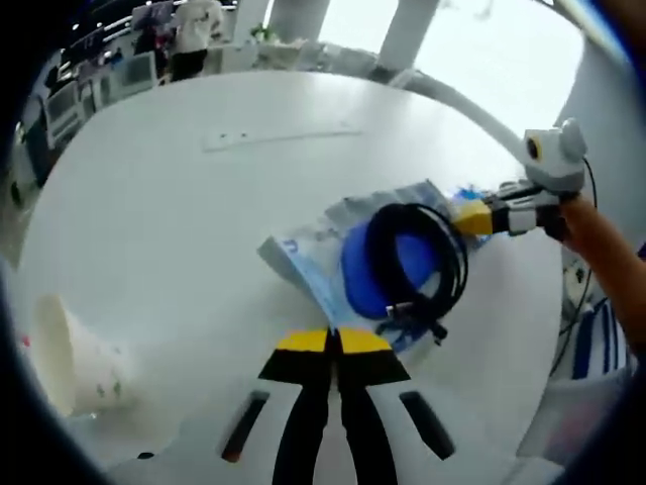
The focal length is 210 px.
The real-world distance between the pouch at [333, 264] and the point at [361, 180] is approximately 16.4 cm.
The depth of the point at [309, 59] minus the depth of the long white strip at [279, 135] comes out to 149.3 cm.
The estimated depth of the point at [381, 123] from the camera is 44.8 cm.
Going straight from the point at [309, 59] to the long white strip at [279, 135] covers 237.8 cm.
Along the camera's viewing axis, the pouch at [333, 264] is 14.8 cm out.
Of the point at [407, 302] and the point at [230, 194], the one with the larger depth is the point at [230, 194].
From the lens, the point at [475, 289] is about 21.1 cm away.
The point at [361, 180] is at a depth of 27.7 cm.
